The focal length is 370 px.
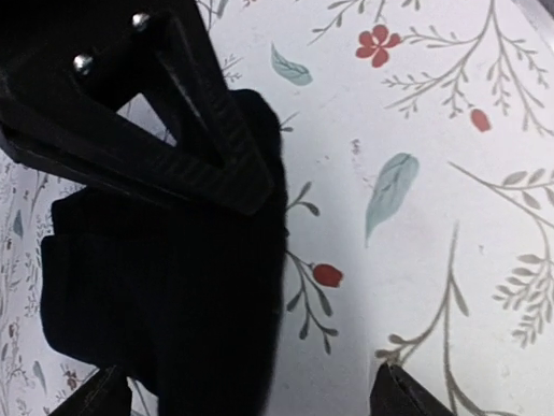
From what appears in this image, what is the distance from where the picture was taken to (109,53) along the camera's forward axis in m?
0.079

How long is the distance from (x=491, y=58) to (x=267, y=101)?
8.8 centimetres

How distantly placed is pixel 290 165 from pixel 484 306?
0.081 metres

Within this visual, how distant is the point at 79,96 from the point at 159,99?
49 mm

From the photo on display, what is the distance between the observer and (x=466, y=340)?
90mm

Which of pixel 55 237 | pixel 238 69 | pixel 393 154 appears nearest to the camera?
pixel 393 154

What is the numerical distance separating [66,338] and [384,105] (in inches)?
7.63

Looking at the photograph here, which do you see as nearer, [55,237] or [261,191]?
[261,191]

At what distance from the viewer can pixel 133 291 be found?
146 millimetres

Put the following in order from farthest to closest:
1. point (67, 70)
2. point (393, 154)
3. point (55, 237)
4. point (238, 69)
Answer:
point (55, 237) → point (238, 69) → point (393, 154) → point (67, 70)

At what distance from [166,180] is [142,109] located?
11.9cm

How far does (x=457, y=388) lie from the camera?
0.088 meters

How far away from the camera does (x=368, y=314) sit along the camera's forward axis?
0.107 metres

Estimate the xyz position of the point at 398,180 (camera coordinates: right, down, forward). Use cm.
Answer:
(3.9, -0.9, 11.2)

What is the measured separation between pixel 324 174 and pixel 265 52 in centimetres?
6.7

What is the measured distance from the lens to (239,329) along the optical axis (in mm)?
117

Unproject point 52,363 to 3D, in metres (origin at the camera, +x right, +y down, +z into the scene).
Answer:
(-0.142, 0.101, 0.189)

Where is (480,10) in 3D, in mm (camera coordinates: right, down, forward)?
(75, -71, 107)

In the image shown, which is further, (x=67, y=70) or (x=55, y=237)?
(x=55, y=237)

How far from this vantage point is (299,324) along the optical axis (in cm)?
11.7

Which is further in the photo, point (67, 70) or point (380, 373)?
point (380, 373)

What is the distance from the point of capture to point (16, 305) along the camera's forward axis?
23.1 centimetres

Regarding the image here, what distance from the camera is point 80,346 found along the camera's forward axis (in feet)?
0.532
